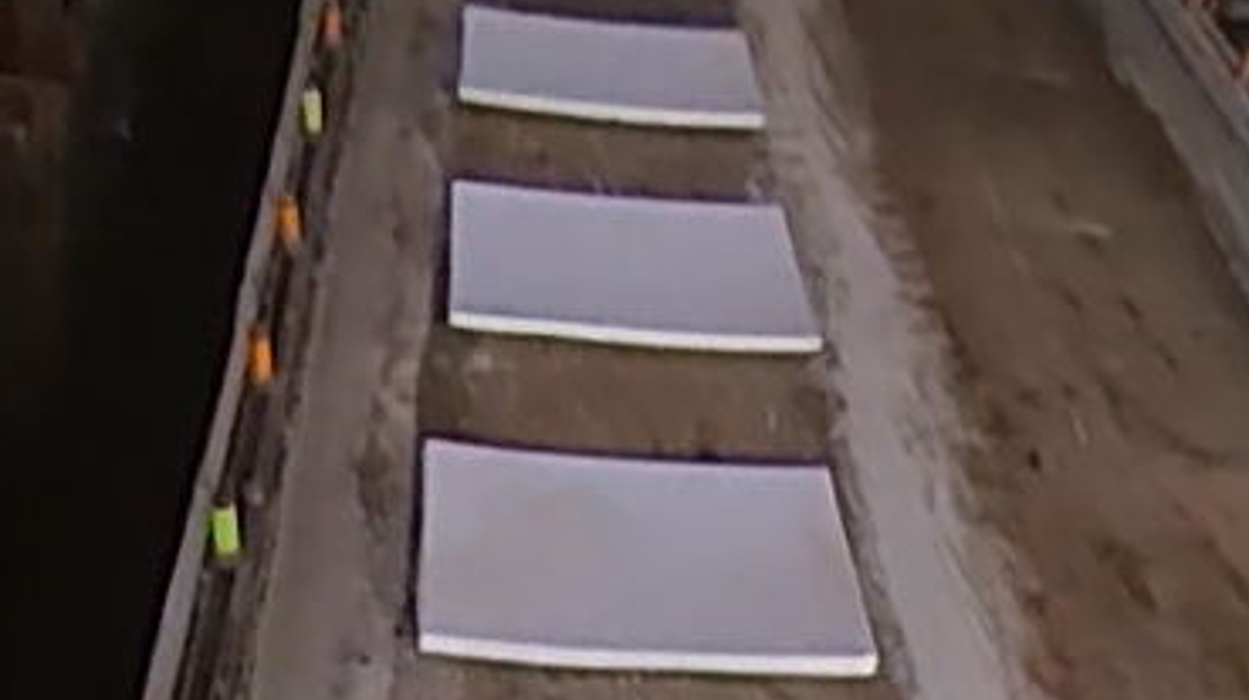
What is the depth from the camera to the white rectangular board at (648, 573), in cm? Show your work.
Edge pixels: (417, 548), (859, 579)
Actual size parallel to the image plane: about 28.5 cm
Apparent size = sqrt((859 - 417)^2 + (579 - 548)^2) = 443 px
Focal length: about 1910 px
Depth = focal length * actual size / apparent size = 1910 * 28.5 / 443 = 122.9 cm
